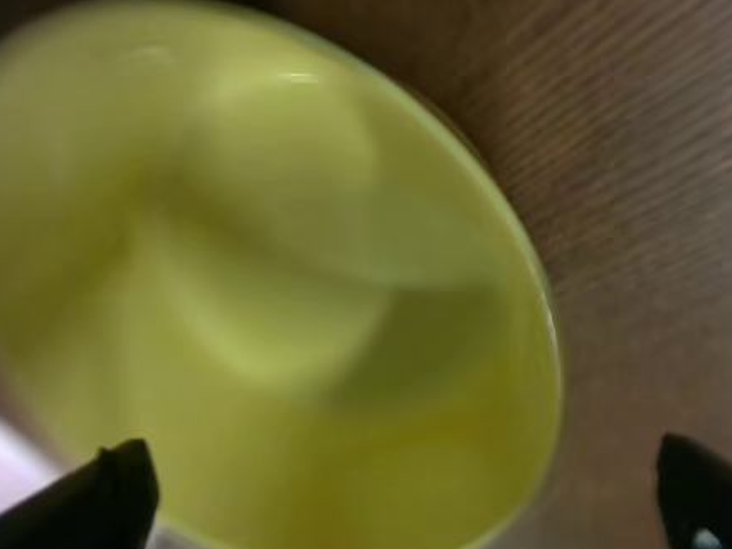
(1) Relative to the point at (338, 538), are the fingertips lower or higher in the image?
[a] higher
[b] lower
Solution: a
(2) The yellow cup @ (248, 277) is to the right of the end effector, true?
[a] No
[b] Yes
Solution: a
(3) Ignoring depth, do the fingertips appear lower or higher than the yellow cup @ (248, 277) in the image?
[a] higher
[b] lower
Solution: b
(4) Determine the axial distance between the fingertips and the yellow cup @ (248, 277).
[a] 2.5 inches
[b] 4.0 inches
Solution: a
